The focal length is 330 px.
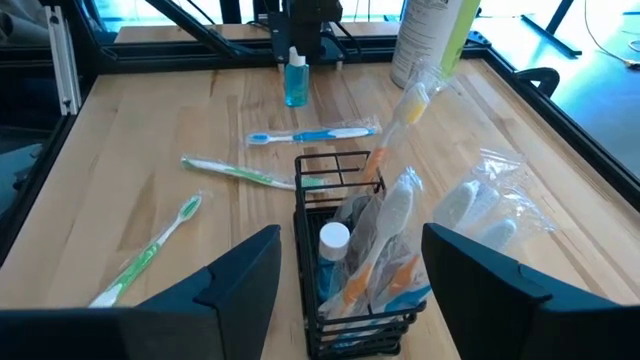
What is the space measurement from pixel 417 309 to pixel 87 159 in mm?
431

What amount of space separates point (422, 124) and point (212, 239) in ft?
1.14

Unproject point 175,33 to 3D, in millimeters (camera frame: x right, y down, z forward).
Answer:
(-298, -289, 636)

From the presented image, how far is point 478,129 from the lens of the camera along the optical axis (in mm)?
505

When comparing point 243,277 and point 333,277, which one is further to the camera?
point 333,277

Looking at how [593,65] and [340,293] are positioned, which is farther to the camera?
[593,65]

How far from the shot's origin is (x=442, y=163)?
448 millimetres

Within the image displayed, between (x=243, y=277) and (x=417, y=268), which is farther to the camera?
(x=417, y=268)

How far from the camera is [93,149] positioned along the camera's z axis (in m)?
0.42

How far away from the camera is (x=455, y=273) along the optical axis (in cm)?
8.4

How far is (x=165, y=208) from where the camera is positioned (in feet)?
1.21

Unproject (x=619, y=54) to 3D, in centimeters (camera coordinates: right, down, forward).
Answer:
(235.4, -100.4, 258.4)

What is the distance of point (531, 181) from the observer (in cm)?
43.6

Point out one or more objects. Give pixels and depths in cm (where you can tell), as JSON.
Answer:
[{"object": "white cap", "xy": [332, 238], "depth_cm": 24.1}, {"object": "black wire caddy", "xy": [350, 254]}]

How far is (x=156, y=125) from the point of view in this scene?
46.3 cm

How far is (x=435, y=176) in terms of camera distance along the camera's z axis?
16.98 inches

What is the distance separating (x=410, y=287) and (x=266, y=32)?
619 millimetres

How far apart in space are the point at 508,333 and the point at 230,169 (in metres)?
0.38
